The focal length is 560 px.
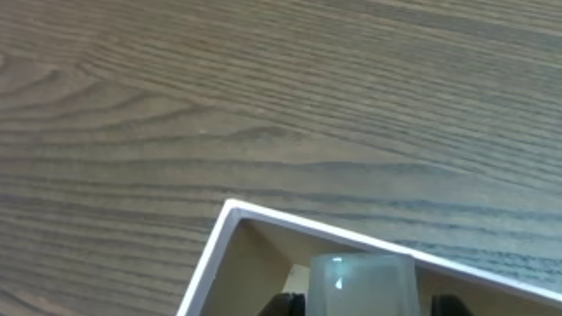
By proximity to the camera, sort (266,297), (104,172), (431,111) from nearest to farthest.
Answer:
(266,297)
(431,111)
(104,172)

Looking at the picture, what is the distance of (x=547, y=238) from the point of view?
0.848 ft

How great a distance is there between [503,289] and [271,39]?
0.701 ft

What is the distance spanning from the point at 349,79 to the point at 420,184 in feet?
0.240

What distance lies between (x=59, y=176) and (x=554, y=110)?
27.0cm

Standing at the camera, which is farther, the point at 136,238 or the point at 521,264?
the point at 136,238

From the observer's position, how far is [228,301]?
0.200 metres

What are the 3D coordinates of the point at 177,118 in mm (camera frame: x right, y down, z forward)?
(-56, -22, 326)

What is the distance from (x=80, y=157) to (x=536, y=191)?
0.245m

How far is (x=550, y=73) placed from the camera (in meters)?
0.287

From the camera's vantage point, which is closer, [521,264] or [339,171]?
[521,264]

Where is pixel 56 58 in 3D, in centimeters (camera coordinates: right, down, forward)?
(-13.4, -6.1, 36.0)

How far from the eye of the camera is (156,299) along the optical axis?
0.290 metres

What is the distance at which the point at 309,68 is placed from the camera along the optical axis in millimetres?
320

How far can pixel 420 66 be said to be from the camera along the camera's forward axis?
30.5 cm

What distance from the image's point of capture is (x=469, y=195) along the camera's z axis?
27.4 centimetres

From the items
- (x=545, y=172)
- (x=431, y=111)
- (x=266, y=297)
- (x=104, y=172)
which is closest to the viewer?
(x=266, y=297)

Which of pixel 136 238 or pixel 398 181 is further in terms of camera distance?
pixel 136 238

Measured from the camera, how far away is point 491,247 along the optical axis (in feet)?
0.862

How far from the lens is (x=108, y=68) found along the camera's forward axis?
348mm

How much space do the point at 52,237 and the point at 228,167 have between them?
0.097 m

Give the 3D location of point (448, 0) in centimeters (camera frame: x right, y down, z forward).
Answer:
(9.9, -9.2, 31.7)

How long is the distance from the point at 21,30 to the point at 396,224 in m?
0.265
